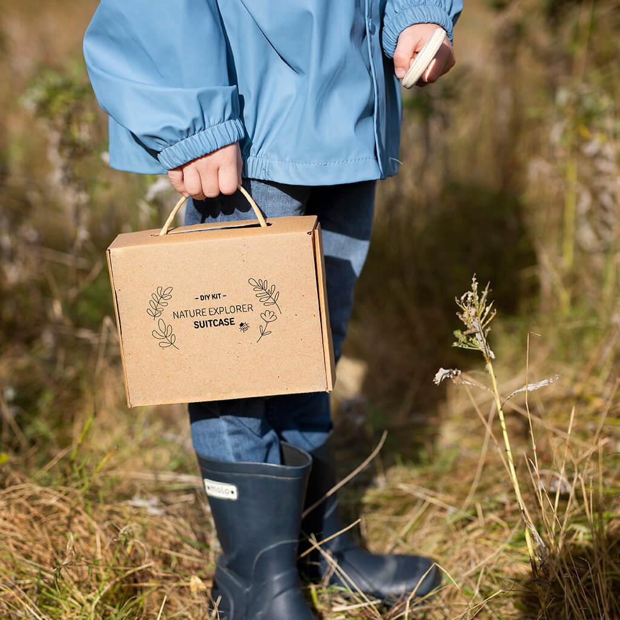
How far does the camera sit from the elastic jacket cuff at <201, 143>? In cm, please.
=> Depth: 91.6 cm.
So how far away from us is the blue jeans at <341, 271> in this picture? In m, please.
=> 1.133 m.
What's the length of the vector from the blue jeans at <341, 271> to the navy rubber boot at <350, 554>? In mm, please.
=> Straight line: 369 mm.
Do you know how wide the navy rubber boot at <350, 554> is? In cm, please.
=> Something like 7.2 cm.
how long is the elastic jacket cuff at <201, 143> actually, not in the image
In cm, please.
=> Roughly 8.8 cm.
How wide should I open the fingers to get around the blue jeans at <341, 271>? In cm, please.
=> I'd say 22.6 cm.
